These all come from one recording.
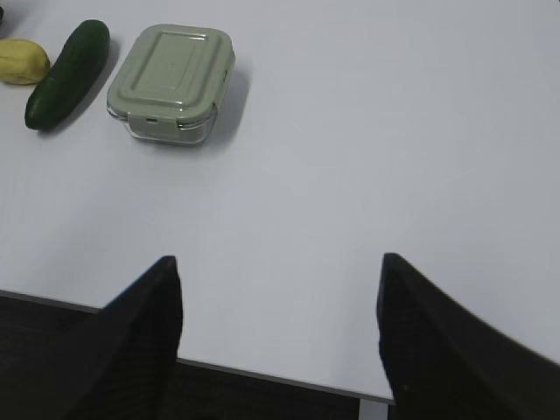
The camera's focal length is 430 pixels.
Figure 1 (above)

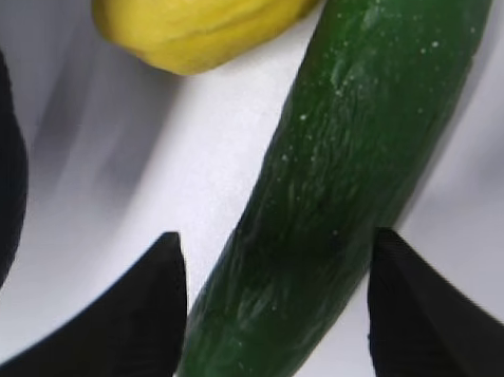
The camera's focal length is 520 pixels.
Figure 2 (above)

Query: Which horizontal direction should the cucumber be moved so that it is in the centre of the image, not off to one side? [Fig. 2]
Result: left
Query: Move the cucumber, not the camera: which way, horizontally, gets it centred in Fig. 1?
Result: right
